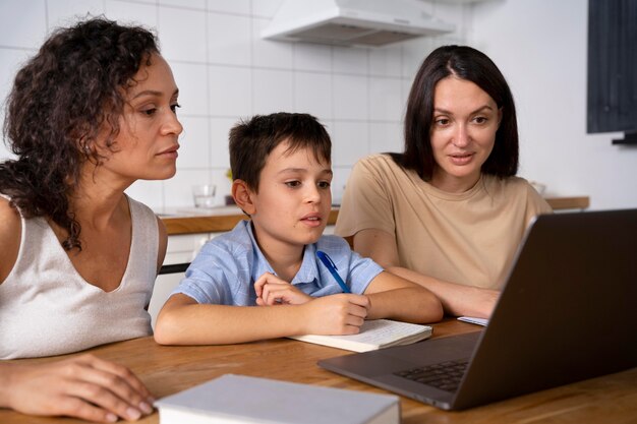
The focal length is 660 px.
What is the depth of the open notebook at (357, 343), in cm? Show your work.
Edge pixels: (292, 338), (432, 330)
True size ≈ 20.1 cm
Apparent size = √((432 - 292)² + (338 - 330)²) = 140 px
Depth = focal length · true size / apparent size = 660 · 20.1 / 140 = 94.8 cm
